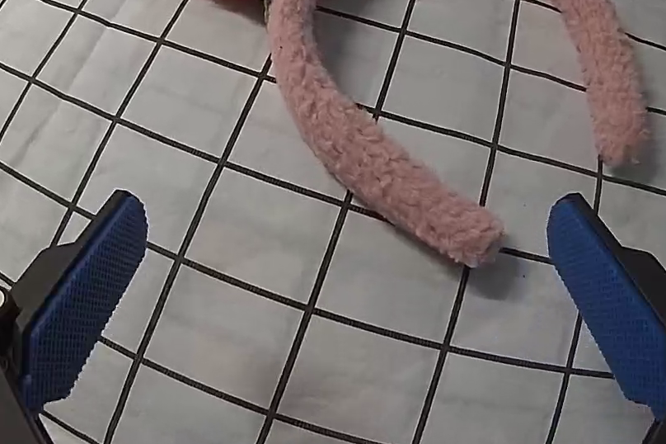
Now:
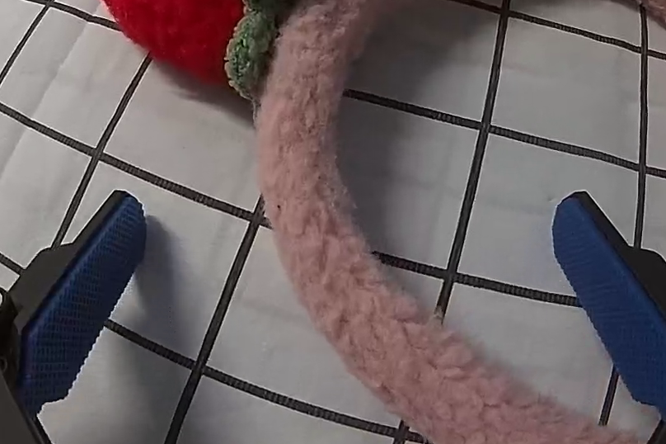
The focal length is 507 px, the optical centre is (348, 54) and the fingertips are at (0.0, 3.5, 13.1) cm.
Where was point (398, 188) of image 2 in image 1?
[348, 60]
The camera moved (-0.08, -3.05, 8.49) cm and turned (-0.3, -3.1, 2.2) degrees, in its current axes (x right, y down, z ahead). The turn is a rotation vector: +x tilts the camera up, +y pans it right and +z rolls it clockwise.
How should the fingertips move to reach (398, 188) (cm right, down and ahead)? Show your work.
In image 1: (348, 60)
Lens distortion: small
With the camera's turn undone = (348, 60) rotated by (0.3, 3.1, -2.2) degrees = (376, 57)
Disparity in y = 57 − 188 = -131 px
Pixels from centre = 57 − 54 = 3 px
Depth = (focal length × move down − pixels from centre × move ahead) ÷ disparity = (507 × (-3.05) − 3 × 8.49) ÷ (-131) = (-1546.35 − 25.47) ÷ (-131) = -1571.82 ÷ (-131) = 12.0 cm
Right of the camera = (x − centre x) × depth ÷ focal length = (398 − 348) × 12.0 ÷ 507 = 1.2 cm
Down from the camera = (y − centre y) × depth ÷ focal length = (188 − 54) × 12.0 ÷ 507 = 3.2 cm
From the fingertips = (right, down, depth) − fingertips = (1.2, 3.2, 12.0) − (0.0, 3.5, 13.1) = (1.2, -0.3, -1.1) cm
Between the fingers? yes
